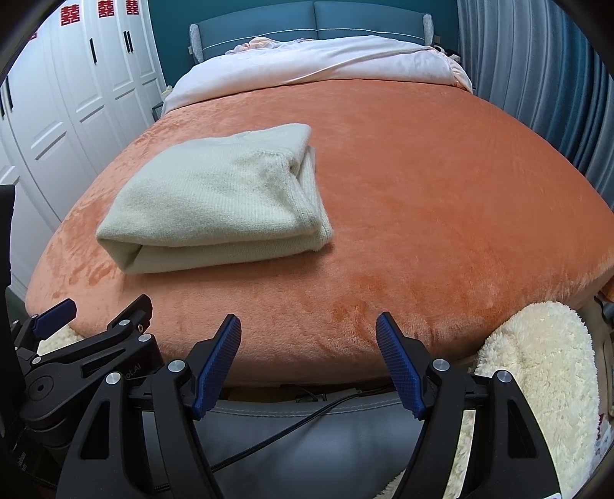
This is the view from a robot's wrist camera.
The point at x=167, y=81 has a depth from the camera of 139 centimetres.
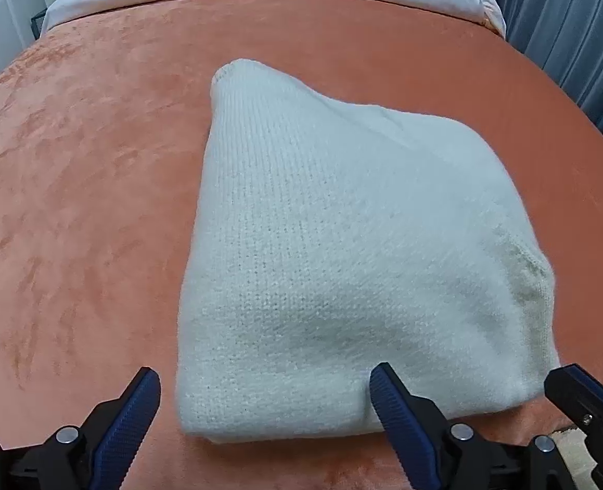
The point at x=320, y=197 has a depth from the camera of 15 centimetres.
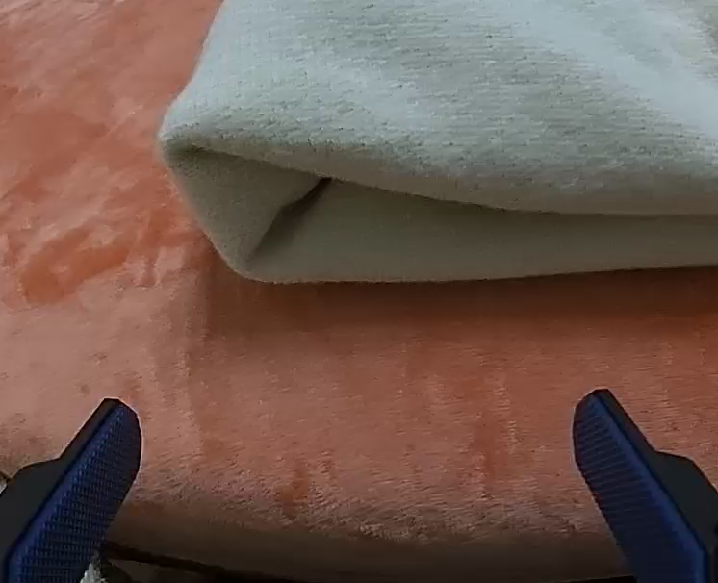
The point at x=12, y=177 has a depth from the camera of 25 centimetres.
